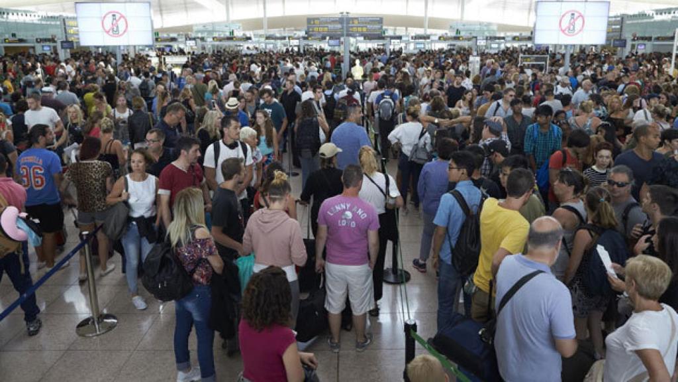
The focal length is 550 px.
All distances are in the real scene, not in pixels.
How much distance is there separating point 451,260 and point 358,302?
2.68ft

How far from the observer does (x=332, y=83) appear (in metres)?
12.3

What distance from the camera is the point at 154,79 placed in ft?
53.2

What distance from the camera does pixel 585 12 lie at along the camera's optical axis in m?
16.5

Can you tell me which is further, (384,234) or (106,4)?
(106,4)

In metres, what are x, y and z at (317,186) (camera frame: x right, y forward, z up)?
(-0.20, 5.03, 0.05)

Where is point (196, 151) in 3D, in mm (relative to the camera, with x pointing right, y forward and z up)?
(-1354, 5258, 376)

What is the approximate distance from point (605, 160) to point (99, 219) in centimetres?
502

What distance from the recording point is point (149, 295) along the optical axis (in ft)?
18.9

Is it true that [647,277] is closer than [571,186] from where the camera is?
Yes

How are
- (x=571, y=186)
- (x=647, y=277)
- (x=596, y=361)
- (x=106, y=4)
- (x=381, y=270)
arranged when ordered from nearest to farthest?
(x=647, y=277) → (x=596, y=361) → (x=571, y=186) → (x=381, y=270) → (x=106, y=4)

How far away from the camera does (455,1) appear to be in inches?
2502

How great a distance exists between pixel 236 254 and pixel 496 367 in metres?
2.55

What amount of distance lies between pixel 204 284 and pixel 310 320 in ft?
3.63

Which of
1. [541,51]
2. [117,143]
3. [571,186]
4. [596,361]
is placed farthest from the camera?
[541,51]

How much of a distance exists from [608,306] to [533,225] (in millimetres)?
1874

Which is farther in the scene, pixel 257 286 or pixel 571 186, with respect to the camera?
pixel 571 186

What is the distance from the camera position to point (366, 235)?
428 cm

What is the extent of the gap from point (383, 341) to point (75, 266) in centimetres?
390

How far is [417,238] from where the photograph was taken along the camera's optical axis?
7172mm

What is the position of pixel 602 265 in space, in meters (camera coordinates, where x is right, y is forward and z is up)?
(1.84, 3.86, -0.52)

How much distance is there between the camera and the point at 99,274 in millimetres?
6227

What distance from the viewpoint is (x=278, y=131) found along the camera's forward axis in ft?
30.6
